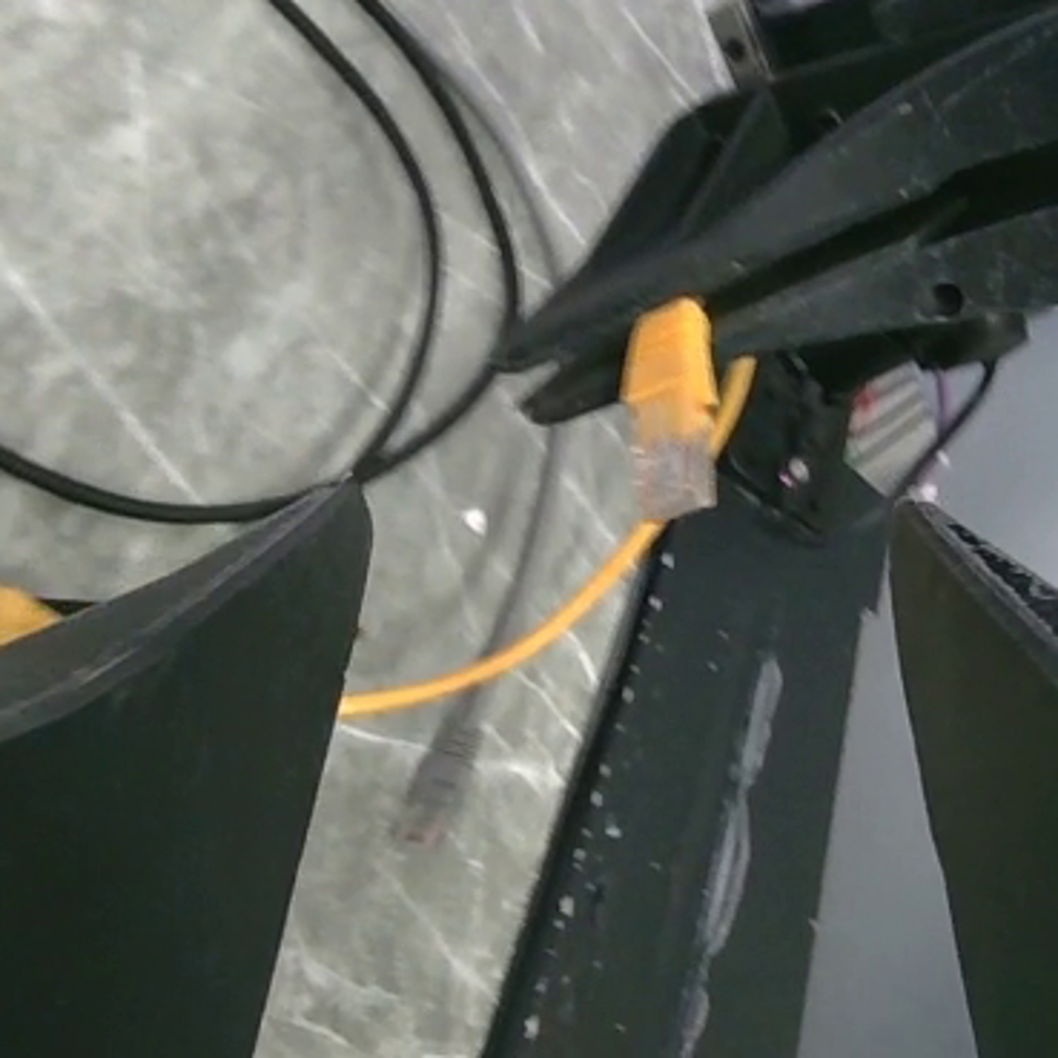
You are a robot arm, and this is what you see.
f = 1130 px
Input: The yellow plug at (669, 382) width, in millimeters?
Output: 15 millimeters
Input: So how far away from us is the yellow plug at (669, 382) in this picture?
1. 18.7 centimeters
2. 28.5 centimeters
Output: 1
